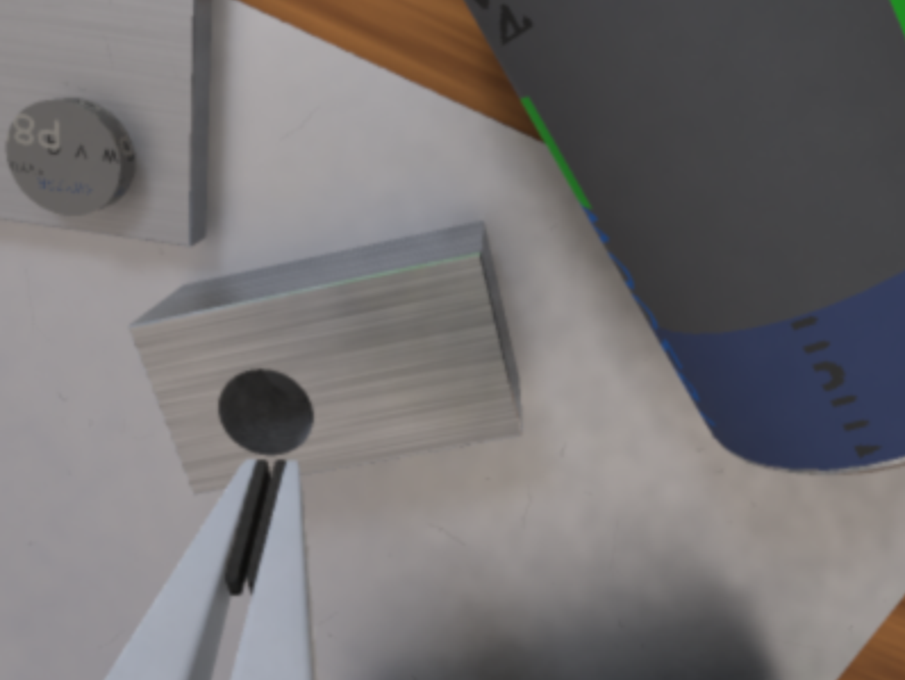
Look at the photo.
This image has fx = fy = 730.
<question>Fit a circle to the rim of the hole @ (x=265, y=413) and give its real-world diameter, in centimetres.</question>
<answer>Roughly 2.1 cm</answer>
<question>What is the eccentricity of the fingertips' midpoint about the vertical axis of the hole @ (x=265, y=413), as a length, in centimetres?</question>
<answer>Roughly 2.2 cm</answer>
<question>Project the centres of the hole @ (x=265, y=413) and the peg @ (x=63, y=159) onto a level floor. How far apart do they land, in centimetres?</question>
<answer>Roughly 7.0 cm</answer>
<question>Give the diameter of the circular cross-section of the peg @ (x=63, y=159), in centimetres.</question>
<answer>Roughly 2.5 cm</answer>
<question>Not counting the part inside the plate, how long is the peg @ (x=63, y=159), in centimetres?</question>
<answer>Roughly 0.7 cm</answer>
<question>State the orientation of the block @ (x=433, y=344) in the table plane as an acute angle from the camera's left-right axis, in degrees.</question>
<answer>Roughly 13°</answer>
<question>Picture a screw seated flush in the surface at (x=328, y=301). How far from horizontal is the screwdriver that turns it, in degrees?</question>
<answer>Roughly 90°</answer>
